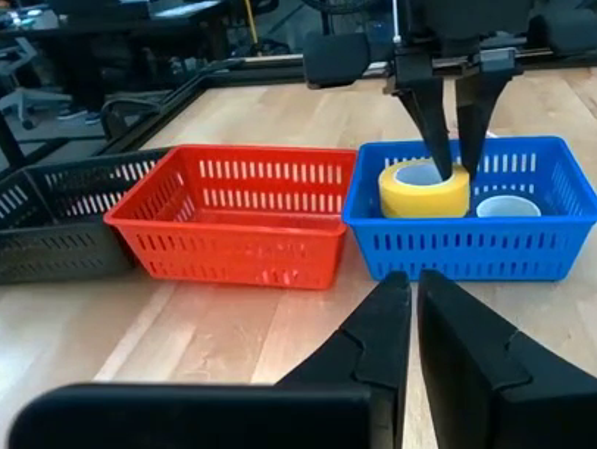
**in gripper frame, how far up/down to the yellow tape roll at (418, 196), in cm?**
4.7 centimetres down

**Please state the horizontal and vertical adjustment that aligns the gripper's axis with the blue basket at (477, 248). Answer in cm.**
5.7 centimetres to the right, then 6.7 centimetres down

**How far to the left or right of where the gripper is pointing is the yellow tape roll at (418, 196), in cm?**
2.4 centimetres to the right

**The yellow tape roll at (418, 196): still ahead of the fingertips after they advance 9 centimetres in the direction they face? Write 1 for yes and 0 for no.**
1

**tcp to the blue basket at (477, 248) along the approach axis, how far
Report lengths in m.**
0.170 metres

